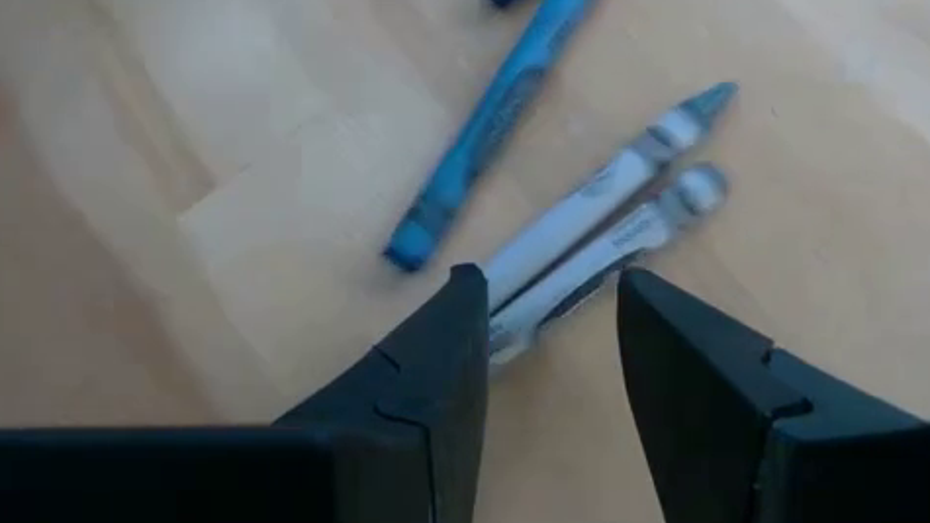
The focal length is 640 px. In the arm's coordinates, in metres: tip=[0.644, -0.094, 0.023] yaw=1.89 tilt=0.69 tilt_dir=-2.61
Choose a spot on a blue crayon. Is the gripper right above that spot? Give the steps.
Blue crayon: pixel (531, 59)
Where the gripper would land: (568, 300)
Gap right in the picture ≈ -0.006 m
Gap up in the picture ≈ 0.050 m
Picture right, in the arm's axes = (cos(yaw), sin(yaw)) = (cos(1.89), sin(1.89)) = (-0.314, 0.949)
Picture up, in the arm's axes = (-sin(yaw), cos(yaw)) = (-0.949, -0.314)
Move = gap right * picture right + gap up * picture up = -0.006 * (-0.314, 0.949) + 0.050 * (-0.949, -0.314) = (-0.046, -0.021) m
New position = tip + move = (0.644, -0.094) + (-0.046, -0.021) = (0.598, -0.115) m
Length of the move = sqrt((-0.046)^2 + (-0.021)^2) = 0.051 m
Lined up (within 0.02 m)? 0.051 >= 0.02, so no
